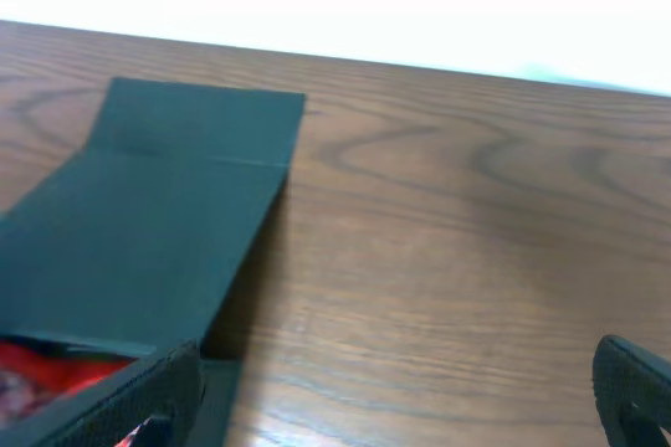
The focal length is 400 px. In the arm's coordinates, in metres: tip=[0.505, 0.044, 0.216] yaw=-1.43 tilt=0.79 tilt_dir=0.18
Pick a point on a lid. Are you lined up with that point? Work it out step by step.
Lid: pixel (146, 212)
Spot straight below the gripper: (405, 372)
Gap right in the picture ≈ -0.207 m
Gap up in the picture ≈ 0.118 m
Picture right, in the arm's axes = (cos(yaw), sin(yaw)) = (cos(-1.43), sin(-1.43)) = (0.140, -0.990)
Picture up, in the arm's axes = (-sin(yaw), cos(yaw)) = (0.990, 0.140)
Move = gap right * picture right + gap up * picture up = -0.207 * (0.140, -0.990) + 0.118 * (0.990, 0.140) = (0.088, 0.221) m
New position = tip + move = (0.505, 0.044) + (0.088, 0.221) = (0.593, 0.265) m
Distance to move = sqrt(0.088^2 + 0.221^2) = 0.238 m
Lined up (within 0.02 m)? 0.238 >= 0.02, so no
